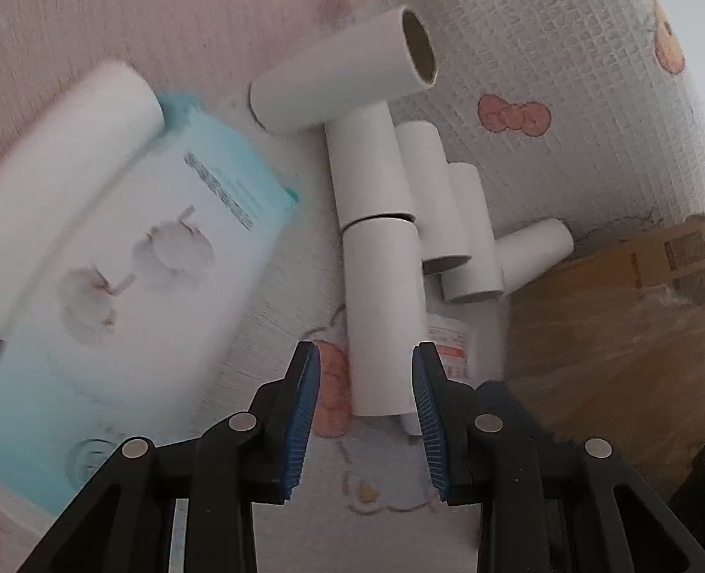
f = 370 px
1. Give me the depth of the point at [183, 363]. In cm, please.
About 11.0cm from the camera.
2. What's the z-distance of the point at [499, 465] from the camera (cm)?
Somewhere near 6.0cm.
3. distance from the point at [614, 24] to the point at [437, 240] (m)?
Straight line: 0.196m.
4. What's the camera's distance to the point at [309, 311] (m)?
Looks like 0.192m.
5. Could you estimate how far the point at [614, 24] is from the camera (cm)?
The depth is 14.7cm.
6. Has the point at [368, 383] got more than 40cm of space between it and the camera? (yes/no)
No.
